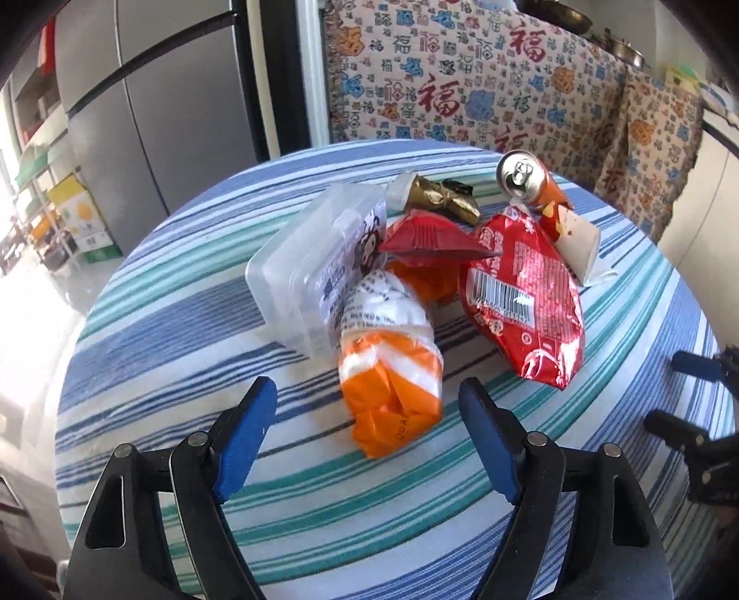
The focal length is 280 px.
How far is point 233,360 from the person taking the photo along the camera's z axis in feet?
0.530

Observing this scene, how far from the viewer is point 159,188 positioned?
0.818 metres

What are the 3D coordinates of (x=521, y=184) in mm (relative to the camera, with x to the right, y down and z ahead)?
(148, -119, 224)

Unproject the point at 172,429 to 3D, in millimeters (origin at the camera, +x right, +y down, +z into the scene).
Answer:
(-115, 71, 131)

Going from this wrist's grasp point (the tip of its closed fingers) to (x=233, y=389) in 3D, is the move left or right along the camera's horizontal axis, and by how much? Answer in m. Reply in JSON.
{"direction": "left", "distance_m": 0.076}

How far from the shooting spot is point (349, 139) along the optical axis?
729mm

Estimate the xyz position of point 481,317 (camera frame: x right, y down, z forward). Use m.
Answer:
(0.052, 0.004, 0.121)

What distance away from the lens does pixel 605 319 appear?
169 millimetres

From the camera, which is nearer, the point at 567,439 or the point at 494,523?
the point at 494,523

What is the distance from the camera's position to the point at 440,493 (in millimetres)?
111

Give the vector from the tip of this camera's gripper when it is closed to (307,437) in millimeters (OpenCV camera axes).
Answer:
(-29, 30, 1)

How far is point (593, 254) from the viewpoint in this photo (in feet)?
0.554

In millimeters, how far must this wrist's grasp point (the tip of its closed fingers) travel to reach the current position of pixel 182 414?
113

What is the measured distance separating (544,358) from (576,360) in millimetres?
25

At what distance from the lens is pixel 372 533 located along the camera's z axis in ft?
0.329

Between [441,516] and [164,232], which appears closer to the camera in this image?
[441,516]

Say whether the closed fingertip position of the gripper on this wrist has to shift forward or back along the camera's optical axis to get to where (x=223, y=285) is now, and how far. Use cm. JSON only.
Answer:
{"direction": "forward", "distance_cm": 7.6}

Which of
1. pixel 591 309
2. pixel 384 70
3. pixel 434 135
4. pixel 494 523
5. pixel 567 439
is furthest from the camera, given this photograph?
pixel 434 135

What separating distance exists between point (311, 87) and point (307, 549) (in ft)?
2.757

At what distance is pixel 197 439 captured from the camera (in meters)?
0.069

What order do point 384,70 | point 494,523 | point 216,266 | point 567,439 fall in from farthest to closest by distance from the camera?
point 384,70 → point 216,266 → point 567,439 → point 494,523

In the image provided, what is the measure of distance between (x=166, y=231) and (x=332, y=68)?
2.096 ft

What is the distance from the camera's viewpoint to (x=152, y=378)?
0.500 feet

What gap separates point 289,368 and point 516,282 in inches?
5.09

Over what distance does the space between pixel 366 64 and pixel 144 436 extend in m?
0.843

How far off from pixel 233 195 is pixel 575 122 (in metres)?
1.012

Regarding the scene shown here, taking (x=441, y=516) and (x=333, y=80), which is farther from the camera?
(x=333, y=80)
